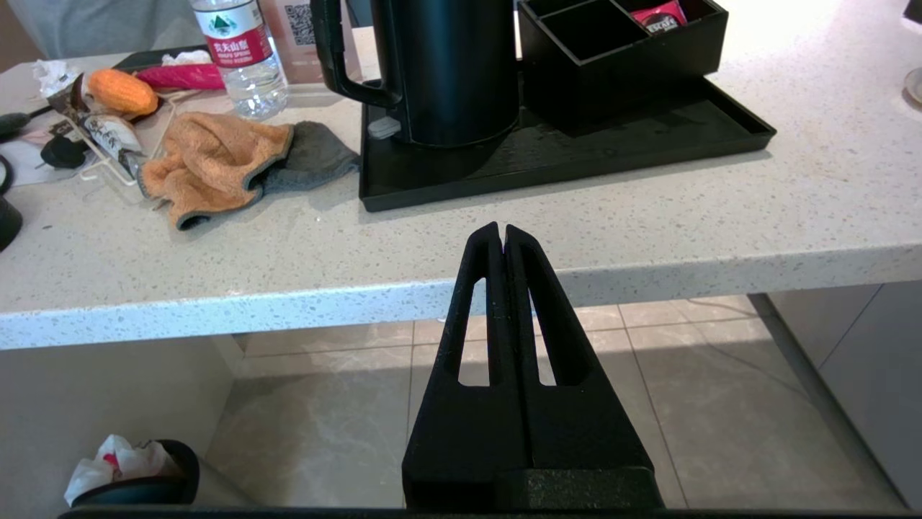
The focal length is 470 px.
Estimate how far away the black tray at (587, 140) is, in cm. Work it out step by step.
Real size ≈ 37.3 cm
Opposite edges: (362, 158), (771, 127)
Size in pixels = √((771 − 362)² + (158 − 127)²) = 410 px
Depth = focal length × real size ÷ size in pixels = 470 × 37.3 ÷ 410 = 42.8 cm
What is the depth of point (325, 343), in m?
1.449
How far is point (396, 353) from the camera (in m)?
1.398
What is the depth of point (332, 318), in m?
0.363
